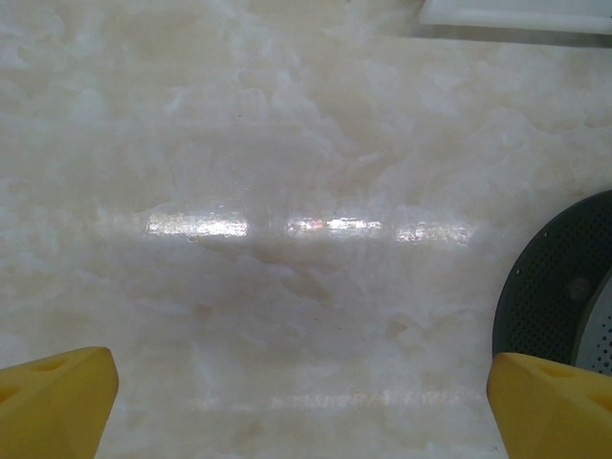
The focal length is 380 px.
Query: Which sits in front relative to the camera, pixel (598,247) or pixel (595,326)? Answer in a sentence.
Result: I'd say pixel (595,326).
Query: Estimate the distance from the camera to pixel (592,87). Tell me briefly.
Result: Estimated at 9.3 inches.
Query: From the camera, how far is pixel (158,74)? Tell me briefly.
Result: Depth: 8.4 inches.
